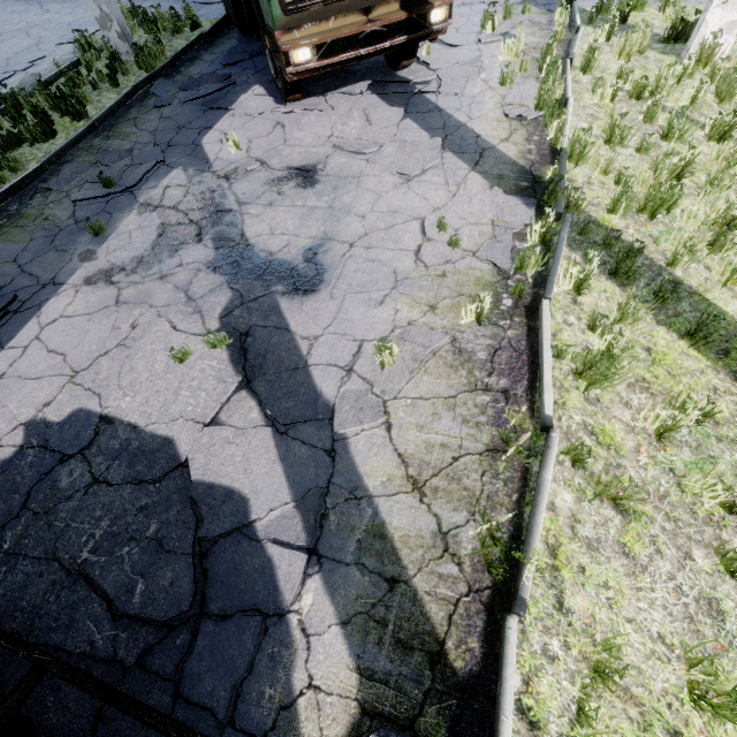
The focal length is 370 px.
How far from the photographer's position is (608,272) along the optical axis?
4234mm

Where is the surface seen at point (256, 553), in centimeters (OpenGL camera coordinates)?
(-94, -155, -308)

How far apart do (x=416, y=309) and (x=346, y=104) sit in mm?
5221

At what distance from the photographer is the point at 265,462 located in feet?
11.5

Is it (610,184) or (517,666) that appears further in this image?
(610,184)

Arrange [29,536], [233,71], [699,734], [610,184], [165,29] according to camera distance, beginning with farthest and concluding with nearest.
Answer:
[165,29]
[233,71]
[610,184]
[29,536]
[699,734]

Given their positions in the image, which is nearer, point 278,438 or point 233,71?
point 278,438

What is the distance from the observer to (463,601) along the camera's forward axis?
2791 mm

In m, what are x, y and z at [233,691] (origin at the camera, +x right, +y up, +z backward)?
(-0.97, -2.32, -2.65)

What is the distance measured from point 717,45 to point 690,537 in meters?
8.03

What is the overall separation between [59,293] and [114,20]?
8505mm

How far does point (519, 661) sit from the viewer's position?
8.46ft

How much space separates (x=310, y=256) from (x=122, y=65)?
8662 mm

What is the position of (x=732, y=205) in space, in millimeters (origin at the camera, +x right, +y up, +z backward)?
(4215, 1884, -4262)

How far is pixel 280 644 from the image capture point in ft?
9.10

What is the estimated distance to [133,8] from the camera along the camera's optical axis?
11195 mm

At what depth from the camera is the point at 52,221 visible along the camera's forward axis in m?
6.05

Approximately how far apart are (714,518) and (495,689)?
2.15 metres

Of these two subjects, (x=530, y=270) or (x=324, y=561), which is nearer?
(x=324, y=561)

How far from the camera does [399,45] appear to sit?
613 cm

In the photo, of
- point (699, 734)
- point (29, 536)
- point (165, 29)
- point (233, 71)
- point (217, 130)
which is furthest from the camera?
point (165, 29)

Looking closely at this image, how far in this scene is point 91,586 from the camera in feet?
10.2

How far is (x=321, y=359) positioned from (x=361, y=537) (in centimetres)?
186
